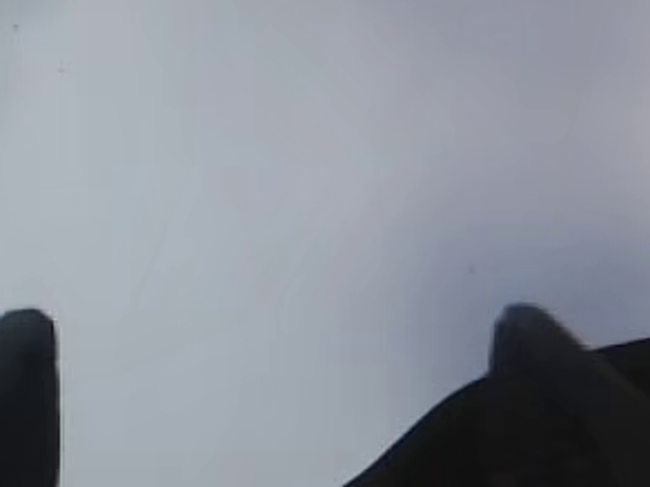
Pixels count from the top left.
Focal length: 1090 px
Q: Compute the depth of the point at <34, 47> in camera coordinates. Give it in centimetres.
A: I'd estimate 23.7 cm.
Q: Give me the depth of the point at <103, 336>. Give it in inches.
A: It's about 10.3 in away.
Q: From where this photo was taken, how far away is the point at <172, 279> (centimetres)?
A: Roughly 26.2 cm from the viewpoint.
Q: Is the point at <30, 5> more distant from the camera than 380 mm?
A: no
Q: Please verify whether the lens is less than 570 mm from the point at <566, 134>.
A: yes
